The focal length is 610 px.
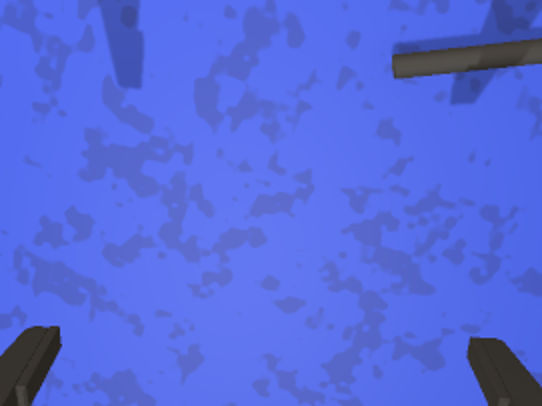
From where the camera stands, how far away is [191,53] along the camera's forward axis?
0.540ft

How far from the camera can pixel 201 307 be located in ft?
0.65

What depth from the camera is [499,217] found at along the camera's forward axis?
18.1 centimetres

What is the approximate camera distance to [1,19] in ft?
0.53

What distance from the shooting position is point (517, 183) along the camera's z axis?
17.7cm
